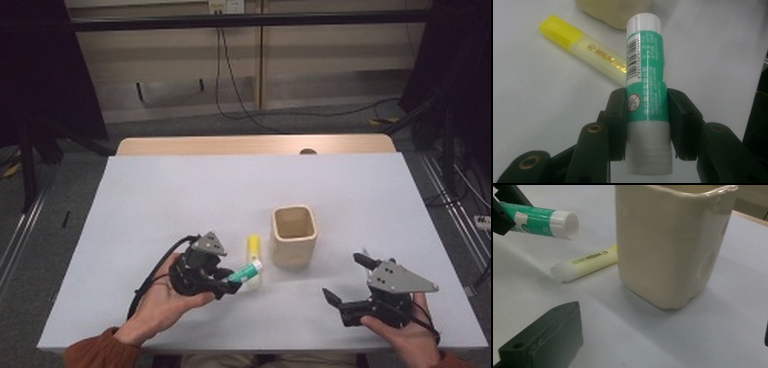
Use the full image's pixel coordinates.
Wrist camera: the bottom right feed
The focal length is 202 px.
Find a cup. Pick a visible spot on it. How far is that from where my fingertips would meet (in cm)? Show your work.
Where the fingertips would meet: pixel (671, 307), depth ≈ 11.2 cm
Cup: pixel (670, 240), depth ≈ 14.3 cm
Ahead = object depth - fingertip depth = 14.3 - 11.2 = 3.1 cm
Right of the fingertips ≈ 0.2 cm
Down from the fingertips ≈ -4.5 cm
Straight-line distance = √(ahead² + right² + down²) = √(3.1² + 0.2² + (-4.5)²) = 5.5 cm
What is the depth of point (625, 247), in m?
0.17
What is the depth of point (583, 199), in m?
0.42
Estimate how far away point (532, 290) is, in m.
0.20
